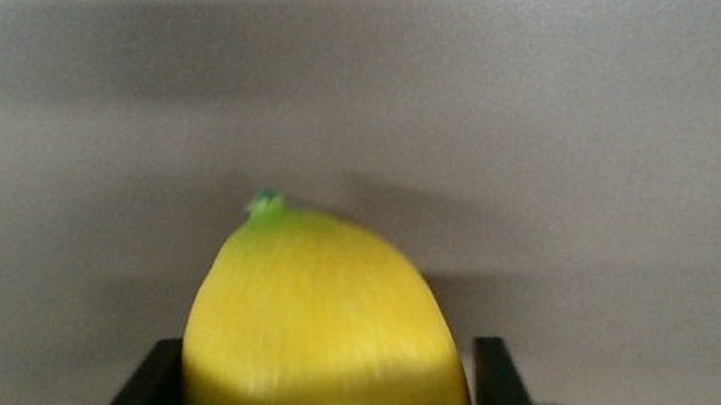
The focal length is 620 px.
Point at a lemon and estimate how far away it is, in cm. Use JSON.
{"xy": [327, 386], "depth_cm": 11.7}
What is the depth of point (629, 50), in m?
0.160
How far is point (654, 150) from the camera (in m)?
0.166
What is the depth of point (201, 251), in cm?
17.7
